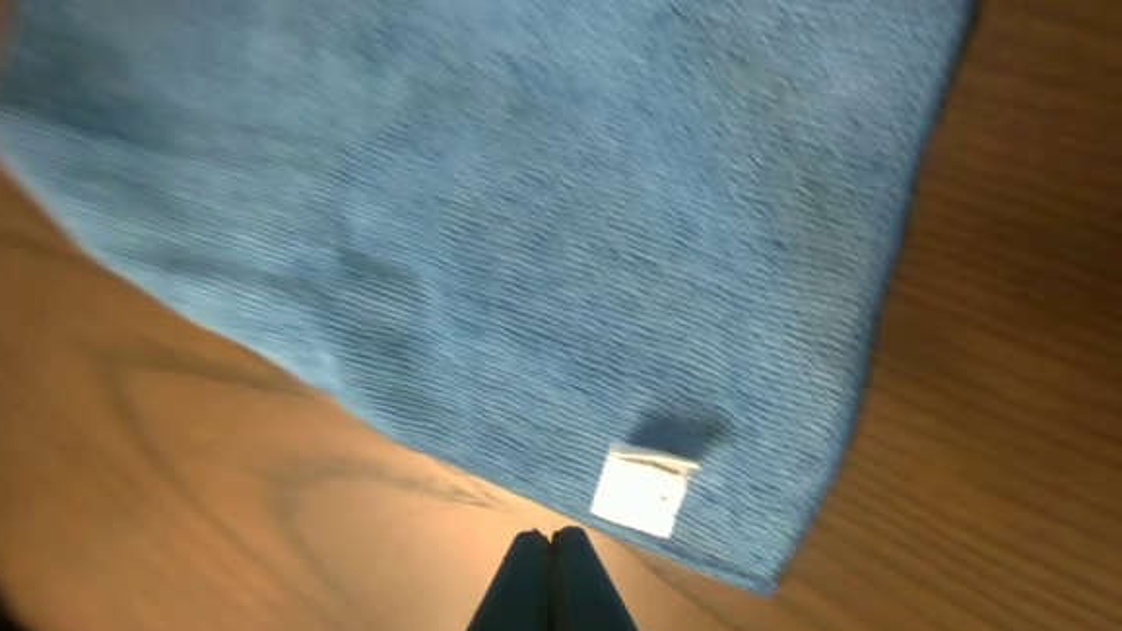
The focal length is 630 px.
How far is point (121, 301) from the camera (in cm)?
24.7
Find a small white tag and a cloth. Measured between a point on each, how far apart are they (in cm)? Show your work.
Small white tag: pixel (645, 478), depth ≈ 17.4 cm
Cloth: pixel (528, 212), depth ≈ 17.4 cm
Difference across the image ≈ 8.0 cm
Depth difference = 17.4 − 17.4 = 0.0 cm
Distance = √(difference across the image² + depth difference²) = √(8.0² + 0.0²) = 8.0 cm
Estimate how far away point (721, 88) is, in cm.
15.1
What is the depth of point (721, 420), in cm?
16.4
